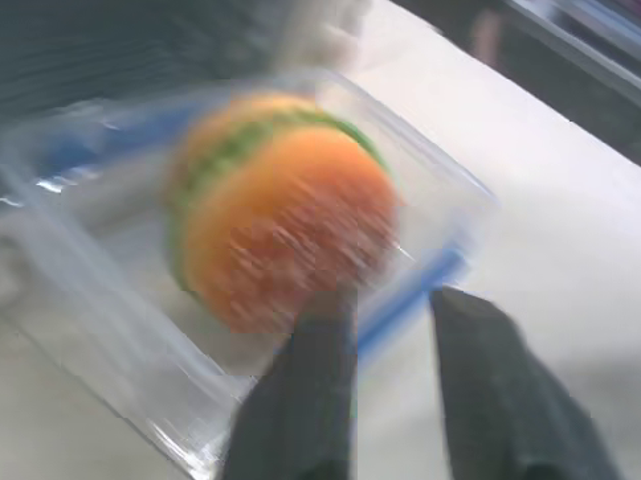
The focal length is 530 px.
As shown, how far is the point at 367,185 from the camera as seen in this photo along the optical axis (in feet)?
0.739

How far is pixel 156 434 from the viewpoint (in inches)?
8.48

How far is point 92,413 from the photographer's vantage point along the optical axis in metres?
0.215

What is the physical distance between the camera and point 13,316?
0.749ft

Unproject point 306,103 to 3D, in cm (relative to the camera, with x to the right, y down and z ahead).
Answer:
(-0.6, -6.0, 23.6)

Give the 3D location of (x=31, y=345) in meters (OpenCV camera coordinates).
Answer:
(-0.121, 0.045, 0.224)

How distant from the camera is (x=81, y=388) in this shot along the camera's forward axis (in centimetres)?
22.0

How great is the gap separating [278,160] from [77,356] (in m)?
0.120

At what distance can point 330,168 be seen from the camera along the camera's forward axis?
0.216 meters

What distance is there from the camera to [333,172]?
0.217 meters

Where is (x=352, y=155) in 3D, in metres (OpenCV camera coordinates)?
(0.014, -0.035, 0.221)

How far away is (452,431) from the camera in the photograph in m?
0.072

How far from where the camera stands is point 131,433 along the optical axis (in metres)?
0.214
